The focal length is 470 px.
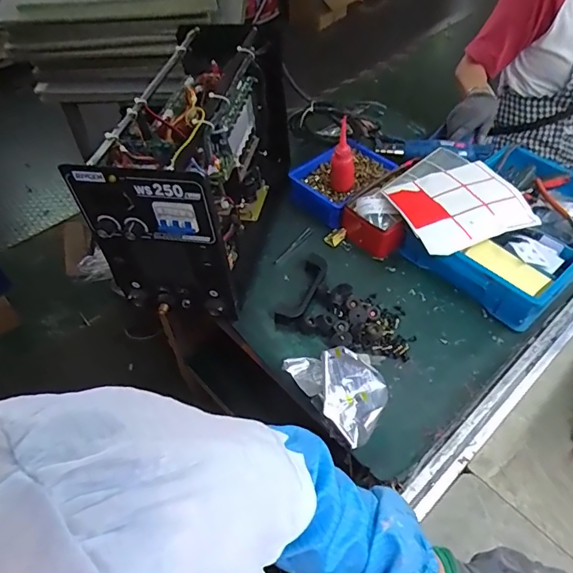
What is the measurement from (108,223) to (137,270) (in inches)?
4.04

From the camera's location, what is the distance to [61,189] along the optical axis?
201.5 centimetres

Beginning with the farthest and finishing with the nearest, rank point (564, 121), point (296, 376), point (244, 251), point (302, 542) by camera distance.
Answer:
point (564, 121), point (244, 251), point (296, 376), point (302, 542)

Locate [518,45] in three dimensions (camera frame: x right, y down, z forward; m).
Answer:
(0.582, -0.605, 1.173)

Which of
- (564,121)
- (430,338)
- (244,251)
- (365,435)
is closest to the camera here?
(365,435)

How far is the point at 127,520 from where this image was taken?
15.2 centimetres

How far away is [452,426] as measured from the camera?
2.296ft

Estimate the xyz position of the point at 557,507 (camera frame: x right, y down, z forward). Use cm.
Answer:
(36.7, 30.0, 63.2)

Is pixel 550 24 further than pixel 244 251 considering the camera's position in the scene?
Yes

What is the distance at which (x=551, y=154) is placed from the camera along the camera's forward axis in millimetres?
1311

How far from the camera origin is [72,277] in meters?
1.75

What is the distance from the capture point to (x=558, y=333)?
32.21 inches

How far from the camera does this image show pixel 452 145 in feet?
3.47

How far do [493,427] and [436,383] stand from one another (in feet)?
0.34

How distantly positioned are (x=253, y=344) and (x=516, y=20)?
1027 millimetres

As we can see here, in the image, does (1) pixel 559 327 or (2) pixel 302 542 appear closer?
(2) pixel 302 542

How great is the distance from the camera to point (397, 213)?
901 millimetres

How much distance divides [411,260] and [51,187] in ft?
5.76

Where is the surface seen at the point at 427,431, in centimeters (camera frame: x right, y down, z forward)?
(20.4, 21.0, 67.7)

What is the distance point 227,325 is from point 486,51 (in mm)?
990

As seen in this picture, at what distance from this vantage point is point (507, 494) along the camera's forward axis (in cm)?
64.3

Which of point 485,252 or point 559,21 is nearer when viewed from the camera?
point 485,252

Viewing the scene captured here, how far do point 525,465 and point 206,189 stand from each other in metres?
0.59
